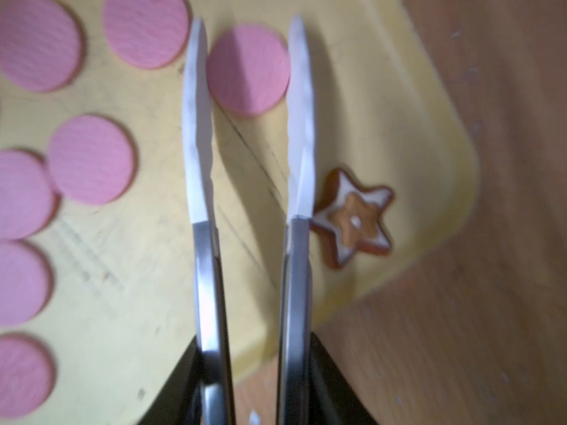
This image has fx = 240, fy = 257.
Q: I'm trying to figure out the layout here. Is the star-shaped iced biscuit at pixel (347, 225) on the left or the right of the yellow tray at pixel (115, 323) in the photo?
A: right
Q: The star-shaped iced biscuit at pixel (347, 225) doesn't move. Which direction in the frame, up or down, does the yellow tray at pixel (115, 323) have to travel to reach it?
A: up
Q: If the gripper moves 26 mm forward, will its fingertips overshoot the star-shaped iced biscuit at pixel (347, 225)? Yes or no?
A: no
Q: Can you tell me whether moving the gripper 40 mm forward would bring its fingertips beyond the yellow tray at pixel (115, 323)? Yes or no?
A: yes
